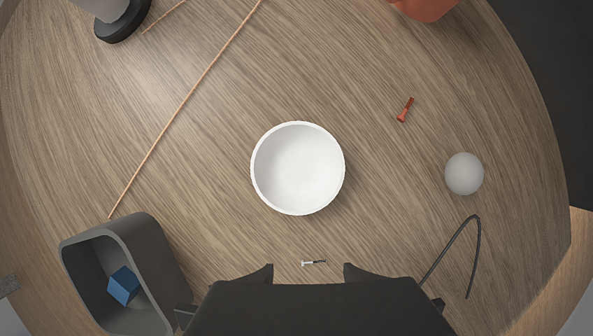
(1) What depth does the camera see the bin at 147,264 at? Tell me briefly.
Solution: Maybe 7.0 inches.
(2) Please report the distance between the lens and the bowl at 297,168. Tell me briefly.
Solution: Close to 8.4 inches.
(3) From the camera's point of view, is the bolt at 312,262 more than 5.3 inches away?
Solution: yes
(4) How much distance separates the camera from the spot at 325,212? Tell me briefly.
Solution: Estimated at 8.8 inches.
